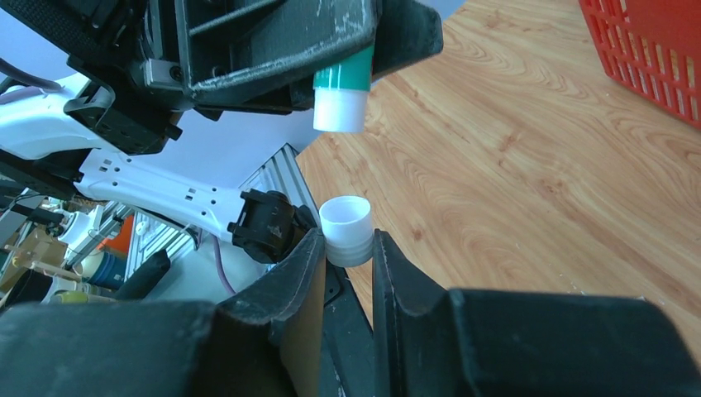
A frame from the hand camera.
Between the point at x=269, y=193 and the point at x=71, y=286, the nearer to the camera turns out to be the point at x=269, y=193.
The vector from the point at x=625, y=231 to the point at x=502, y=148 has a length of 0.17 meters.
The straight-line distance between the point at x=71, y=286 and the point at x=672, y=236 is 2.75 meters.
